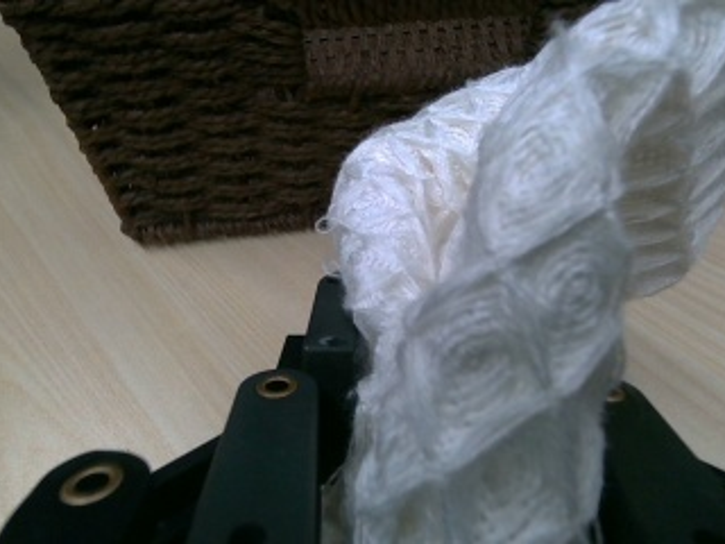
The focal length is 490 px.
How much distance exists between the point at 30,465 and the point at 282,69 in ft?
0.55

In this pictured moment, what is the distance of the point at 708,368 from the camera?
0.18m

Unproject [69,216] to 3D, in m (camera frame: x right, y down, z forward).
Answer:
(-0.149, -0.028, 0.248)

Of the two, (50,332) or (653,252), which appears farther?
(50,332)

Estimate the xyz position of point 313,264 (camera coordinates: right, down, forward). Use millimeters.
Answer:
(-22, -4, 222)

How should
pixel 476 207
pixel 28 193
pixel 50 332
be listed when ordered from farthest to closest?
1. pixel 28 193
2. pixel 50 332
3. pixel 476 207

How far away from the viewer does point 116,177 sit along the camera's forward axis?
0.672ft

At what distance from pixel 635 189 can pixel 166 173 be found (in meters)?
0.19

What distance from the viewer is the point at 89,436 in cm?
17.4

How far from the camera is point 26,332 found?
0.20 meters

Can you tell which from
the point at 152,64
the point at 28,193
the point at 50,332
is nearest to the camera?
the point at 152,64

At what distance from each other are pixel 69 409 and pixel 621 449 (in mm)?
187

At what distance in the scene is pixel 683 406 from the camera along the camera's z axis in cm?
17.3

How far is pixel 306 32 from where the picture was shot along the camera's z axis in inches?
6.79

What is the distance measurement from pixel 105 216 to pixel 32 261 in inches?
1.51

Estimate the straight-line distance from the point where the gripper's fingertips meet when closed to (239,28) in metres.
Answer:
0.12

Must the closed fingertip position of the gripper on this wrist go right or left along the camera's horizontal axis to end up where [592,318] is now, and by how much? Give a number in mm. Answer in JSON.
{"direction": "right", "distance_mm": 18}

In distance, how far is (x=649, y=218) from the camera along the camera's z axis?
70 mm

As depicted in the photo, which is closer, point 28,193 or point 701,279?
point 701,279

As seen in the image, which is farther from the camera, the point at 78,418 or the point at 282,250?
the point at 282,250

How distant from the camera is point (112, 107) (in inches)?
7.26

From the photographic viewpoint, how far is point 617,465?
6.1 centimetres

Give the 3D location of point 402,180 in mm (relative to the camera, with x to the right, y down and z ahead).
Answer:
(7, -15, 82)

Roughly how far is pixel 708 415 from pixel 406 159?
0.522ft

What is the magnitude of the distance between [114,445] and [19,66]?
1.030ft

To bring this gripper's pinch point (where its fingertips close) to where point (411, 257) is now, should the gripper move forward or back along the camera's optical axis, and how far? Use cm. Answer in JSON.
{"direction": "back", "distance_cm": 3.6}

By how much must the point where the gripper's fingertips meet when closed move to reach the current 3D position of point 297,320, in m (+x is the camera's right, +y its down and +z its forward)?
(-0.035, 0.013, 0.090)
